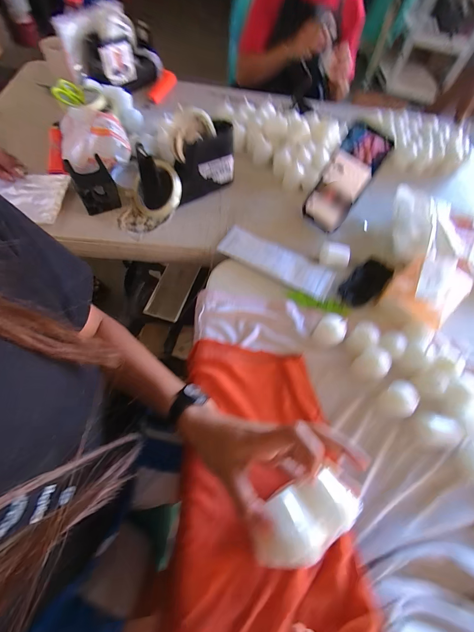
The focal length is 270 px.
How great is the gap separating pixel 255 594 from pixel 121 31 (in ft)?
3.31

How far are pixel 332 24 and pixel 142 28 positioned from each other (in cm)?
64.6

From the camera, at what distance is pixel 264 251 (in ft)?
1.58

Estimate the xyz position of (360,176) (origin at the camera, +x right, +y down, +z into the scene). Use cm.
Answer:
(20.2, -22.8, 44.8)

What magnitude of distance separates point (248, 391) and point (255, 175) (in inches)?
18.40

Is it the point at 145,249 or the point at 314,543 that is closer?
the point at 314,543

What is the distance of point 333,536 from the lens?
0.705ft

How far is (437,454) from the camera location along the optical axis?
34.9 centimetres

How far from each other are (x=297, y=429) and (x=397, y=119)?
34.15 inches

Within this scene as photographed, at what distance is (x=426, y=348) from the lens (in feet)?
1.28

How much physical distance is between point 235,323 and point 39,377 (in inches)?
10.19

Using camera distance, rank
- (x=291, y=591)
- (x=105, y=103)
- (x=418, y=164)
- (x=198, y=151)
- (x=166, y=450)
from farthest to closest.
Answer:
1. (x=418, y=164)
2. (x=105, y=103)
3. (x=198, y=151)
4. (x=166, y=450)
5. (x=291, y=591)

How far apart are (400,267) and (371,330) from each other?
16.5 centimetres

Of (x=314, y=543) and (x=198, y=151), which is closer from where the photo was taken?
(x=314, y=543)

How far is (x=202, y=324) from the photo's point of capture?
414 mm

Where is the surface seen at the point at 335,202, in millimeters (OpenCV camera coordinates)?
(176, -205, 492)

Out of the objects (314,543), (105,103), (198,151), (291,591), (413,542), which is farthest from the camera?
(105,103)

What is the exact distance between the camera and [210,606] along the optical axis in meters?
0.27

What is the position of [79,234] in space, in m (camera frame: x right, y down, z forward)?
(-0.263, -0.136, 0.459)

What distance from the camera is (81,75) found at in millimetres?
625

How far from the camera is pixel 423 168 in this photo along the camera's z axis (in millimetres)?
678

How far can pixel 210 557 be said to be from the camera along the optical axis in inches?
11.09

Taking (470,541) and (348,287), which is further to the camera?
(348,287)
